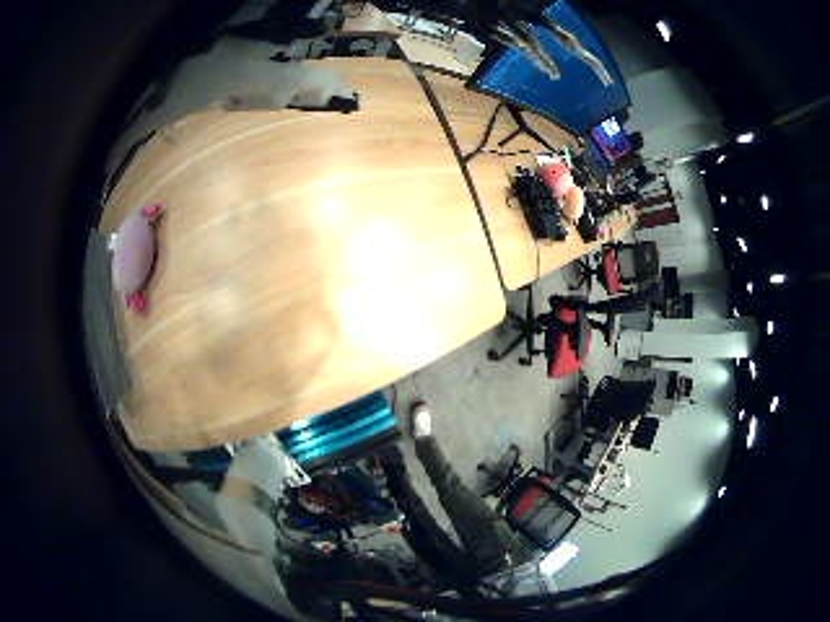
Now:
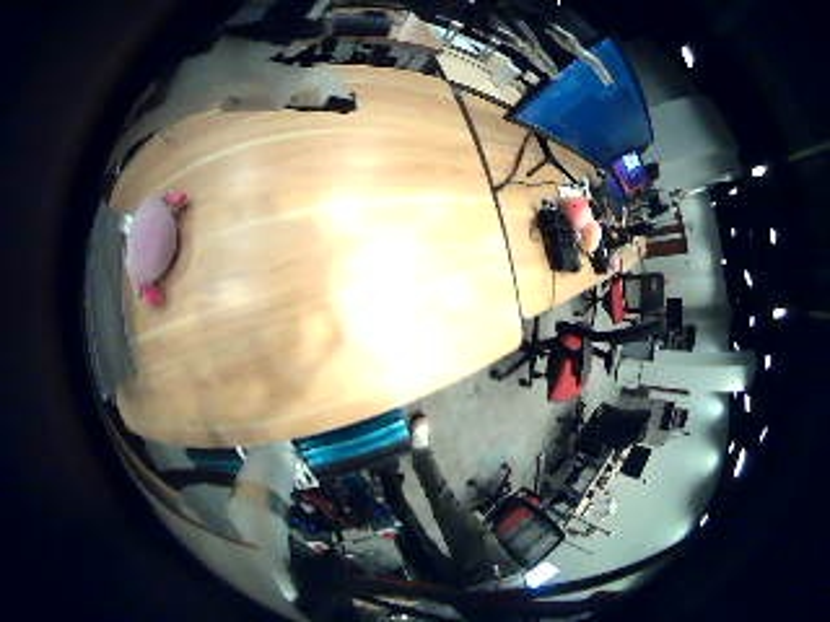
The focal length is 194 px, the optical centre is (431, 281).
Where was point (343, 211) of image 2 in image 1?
[301, 194]
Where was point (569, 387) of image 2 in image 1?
[569, 362]
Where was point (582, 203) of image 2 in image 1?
[561, 169]
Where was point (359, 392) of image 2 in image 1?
[332, 377]
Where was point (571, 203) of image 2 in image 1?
[550, 170]
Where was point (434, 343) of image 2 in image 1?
[407, 319]
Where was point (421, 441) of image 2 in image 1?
[423, 429]
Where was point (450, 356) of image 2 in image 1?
[426, 332]
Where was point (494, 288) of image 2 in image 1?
[468, 259]
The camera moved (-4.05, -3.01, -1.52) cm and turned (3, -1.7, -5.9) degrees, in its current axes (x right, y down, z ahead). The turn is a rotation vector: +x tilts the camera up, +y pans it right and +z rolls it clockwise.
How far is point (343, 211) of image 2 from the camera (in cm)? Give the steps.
In image 1: (301, 194)
Lens distortion: too large to triangulate
Depth ~ 26.7 cm
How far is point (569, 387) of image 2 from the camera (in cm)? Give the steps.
In image 1: (569, 362)
Lens distortion: too large to triangulate
Depth ~ 86.6 cm
